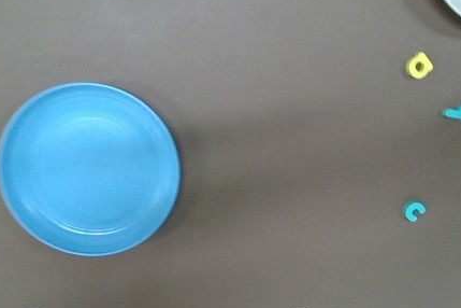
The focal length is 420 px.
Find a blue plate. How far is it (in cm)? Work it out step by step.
Location: (89, 173)
Opposite edges: (88, 83), (88, 254)
Apparent size = 254 - 83 = 171 px
True size ≈ 19.6 cm
Depth = focal length · true size / apparent size = 420 · 19.6 / 171 = 48.1 cm
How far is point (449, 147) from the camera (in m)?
0.50
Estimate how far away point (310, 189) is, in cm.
50.5
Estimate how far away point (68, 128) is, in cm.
46.5
